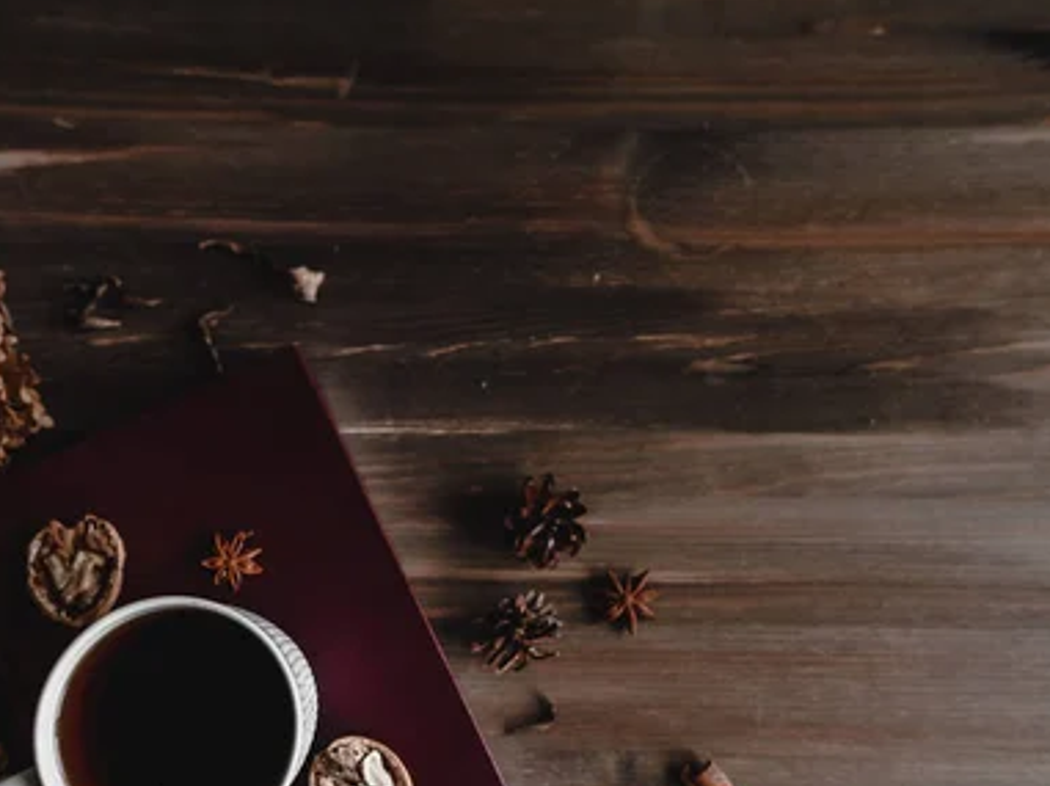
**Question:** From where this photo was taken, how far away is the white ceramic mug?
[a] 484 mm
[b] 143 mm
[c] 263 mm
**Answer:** a

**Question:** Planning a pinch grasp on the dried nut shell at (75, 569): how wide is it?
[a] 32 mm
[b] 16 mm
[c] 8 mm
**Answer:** a

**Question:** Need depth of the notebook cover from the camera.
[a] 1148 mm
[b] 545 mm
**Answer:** b

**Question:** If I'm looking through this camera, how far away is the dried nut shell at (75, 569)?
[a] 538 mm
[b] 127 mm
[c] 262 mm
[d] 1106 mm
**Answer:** a

